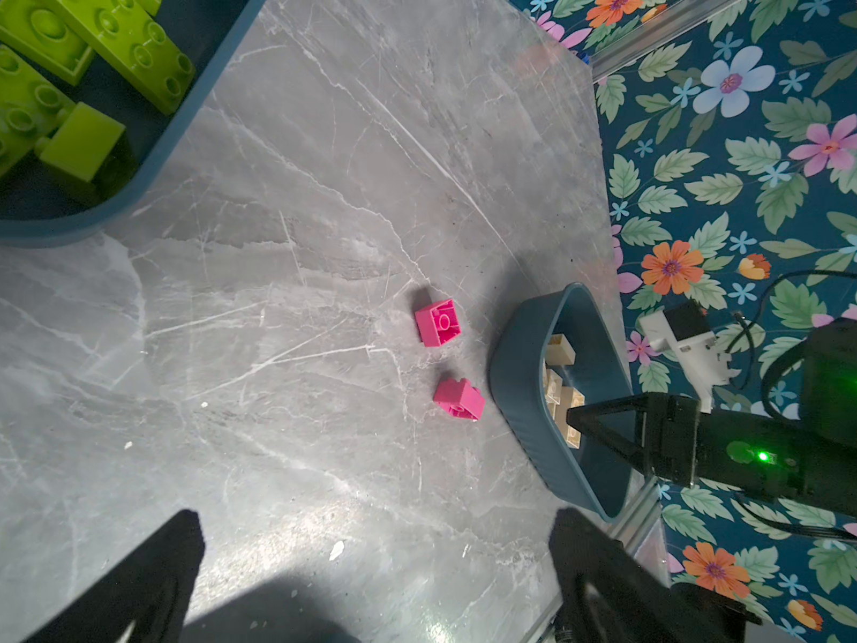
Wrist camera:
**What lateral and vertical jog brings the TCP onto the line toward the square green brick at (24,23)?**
left 16.1 cm and up 13.0 cm

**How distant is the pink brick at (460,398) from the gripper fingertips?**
22.4 cm

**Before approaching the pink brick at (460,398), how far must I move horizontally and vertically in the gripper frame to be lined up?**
right 6.9 cm and down 10.3 cm

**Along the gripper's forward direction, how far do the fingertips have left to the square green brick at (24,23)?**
14.6 cm

